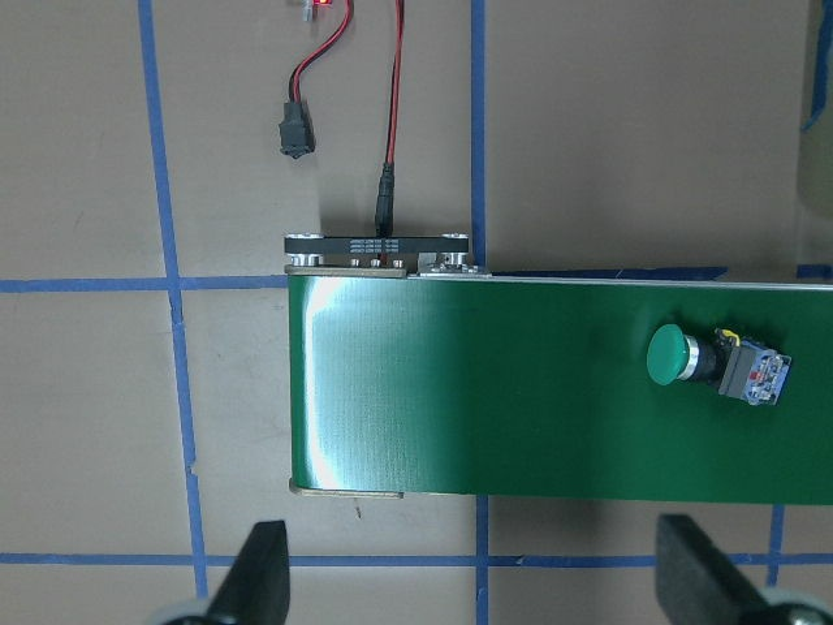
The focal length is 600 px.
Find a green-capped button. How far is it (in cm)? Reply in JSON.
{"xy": [669, 345], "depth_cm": 38.0}
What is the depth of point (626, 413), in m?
0.40
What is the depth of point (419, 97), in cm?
44.3
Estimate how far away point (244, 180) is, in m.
0.46
